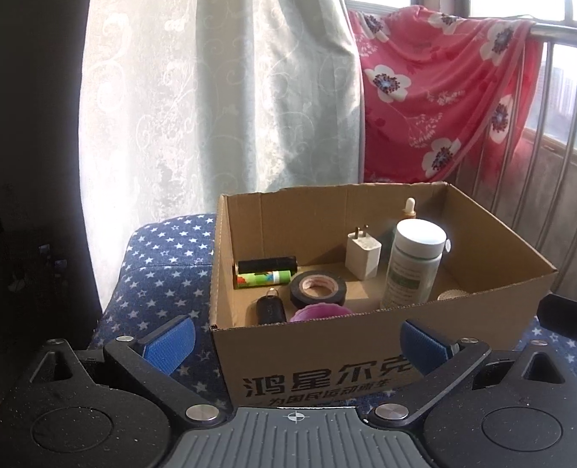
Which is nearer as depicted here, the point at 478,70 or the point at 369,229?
the point at 369,229

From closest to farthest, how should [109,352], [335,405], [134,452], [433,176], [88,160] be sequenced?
1. [134,452]
2. [109,352]
3. [335,405]
4. [88,160]
5. [433,176]

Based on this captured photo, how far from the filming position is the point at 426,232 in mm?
290

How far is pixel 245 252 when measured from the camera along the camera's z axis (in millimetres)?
402

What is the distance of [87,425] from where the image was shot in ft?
0.156

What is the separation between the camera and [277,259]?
39.9 centimetres

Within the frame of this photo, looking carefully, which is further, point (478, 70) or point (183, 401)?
point (478, 70)

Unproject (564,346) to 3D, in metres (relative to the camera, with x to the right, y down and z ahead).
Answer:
(0.331, 0.132, 0.259)

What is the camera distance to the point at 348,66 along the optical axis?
3.299 feet

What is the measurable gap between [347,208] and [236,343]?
25.2cm

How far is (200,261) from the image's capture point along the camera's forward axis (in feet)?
1.428

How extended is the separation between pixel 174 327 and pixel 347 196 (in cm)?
30.6

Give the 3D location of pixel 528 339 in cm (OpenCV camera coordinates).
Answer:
(27.9, 12.1, 28.1)

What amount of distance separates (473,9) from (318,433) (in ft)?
6.579

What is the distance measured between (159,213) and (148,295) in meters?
0.282

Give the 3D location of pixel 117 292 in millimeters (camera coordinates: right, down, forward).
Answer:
(-237, 78, 394)

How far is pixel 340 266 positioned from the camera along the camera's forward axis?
419 millimetres

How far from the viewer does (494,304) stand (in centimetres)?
21.4

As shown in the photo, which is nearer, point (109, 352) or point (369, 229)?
point (109, 352)

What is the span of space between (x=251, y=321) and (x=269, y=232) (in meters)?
0.114

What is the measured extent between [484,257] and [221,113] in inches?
30.71

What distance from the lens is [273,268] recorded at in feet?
1.292

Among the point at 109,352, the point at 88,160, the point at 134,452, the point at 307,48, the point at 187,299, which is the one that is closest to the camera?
the point at 134,452
